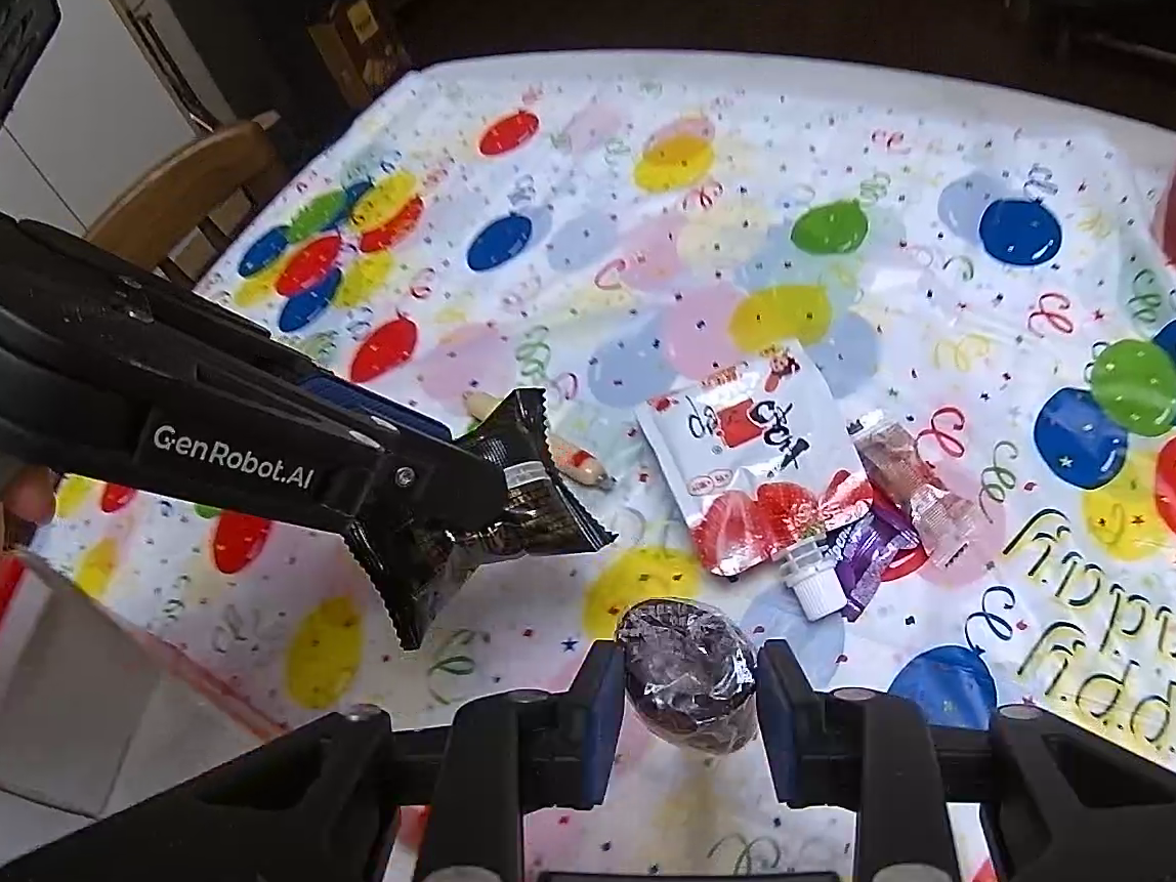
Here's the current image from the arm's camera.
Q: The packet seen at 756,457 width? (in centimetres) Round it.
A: 7
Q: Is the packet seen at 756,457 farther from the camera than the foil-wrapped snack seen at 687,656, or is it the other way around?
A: packet
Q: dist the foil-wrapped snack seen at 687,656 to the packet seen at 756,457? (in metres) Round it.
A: 0.13
